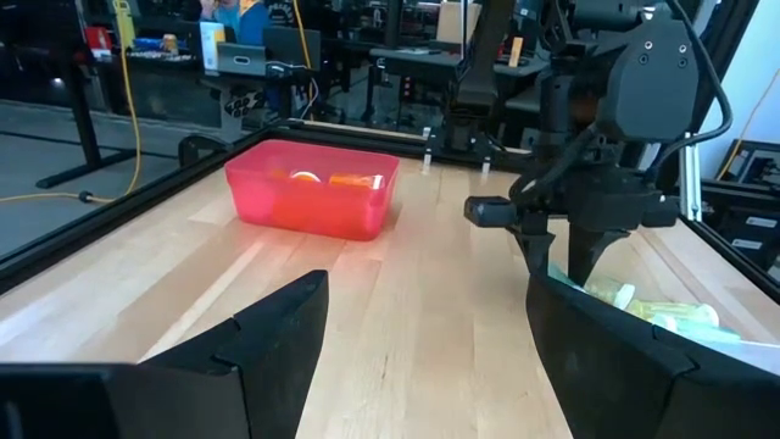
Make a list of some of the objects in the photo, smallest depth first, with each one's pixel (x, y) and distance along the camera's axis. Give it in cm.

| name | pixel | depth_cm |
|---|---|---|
| clear plastic bottle | [703, 314] | 34.7 |
| red plastic bin | [307, 188] | 41.6 |
| orange object | [373, 182] | 49.9 |
| laptop | [233, 57] | 184.9 |
| orange object | [170, 40] | 193.4 |
| laptop | [283, 44] | 211.6 |
| black desk | [70, 64] | 221.8 |

